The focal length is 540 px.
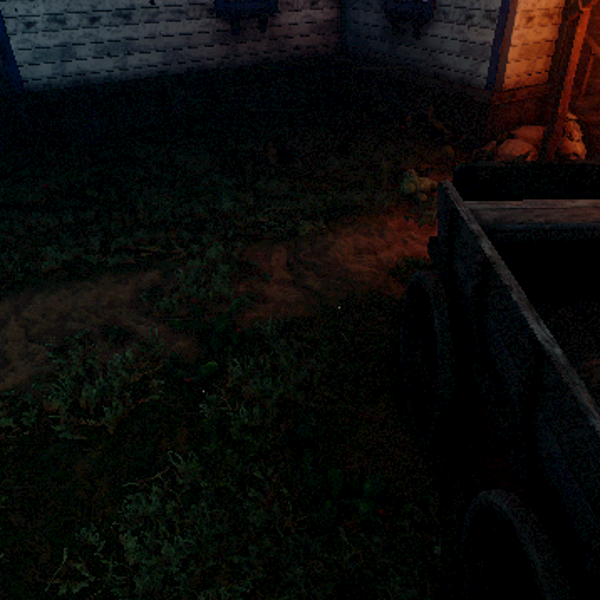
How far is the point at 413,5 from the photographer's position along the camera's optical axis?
8.77m

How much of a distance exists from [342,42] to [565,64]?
4.99 meters

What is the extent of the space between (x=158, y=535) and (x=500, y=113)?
25.7 ft

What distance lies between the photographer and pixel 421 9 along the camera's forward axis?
8.62 m

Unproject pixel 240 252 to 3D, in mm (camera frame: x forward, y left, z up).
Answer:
(5743, 636, 507)

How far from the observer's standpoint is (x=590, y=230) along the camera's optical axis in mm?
3084

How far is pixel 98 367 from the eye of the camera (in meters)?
4.20

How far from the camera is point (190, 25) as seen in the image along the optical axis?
9.14 metres

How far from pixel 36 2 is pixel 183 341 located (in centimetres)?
638

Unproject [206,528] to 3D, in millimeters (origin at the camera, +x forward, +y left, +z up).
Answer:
(2995, 525, -1291)

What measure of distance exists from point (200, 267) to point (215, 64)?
554cm

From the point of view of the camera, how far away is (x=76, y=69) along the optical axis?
8568 millimetres

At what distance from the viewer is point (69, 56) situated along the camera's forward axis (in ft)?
27.7

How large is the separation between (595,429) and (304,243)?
4.72m

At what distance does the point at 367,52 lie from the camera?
10098 mm

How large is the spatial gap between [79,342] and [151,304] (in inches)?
30.3

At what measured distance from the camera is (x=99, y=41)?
8547 millimetres

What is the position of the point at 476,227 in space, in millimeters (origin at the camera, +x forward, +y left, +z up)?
(2781, -914, 375)
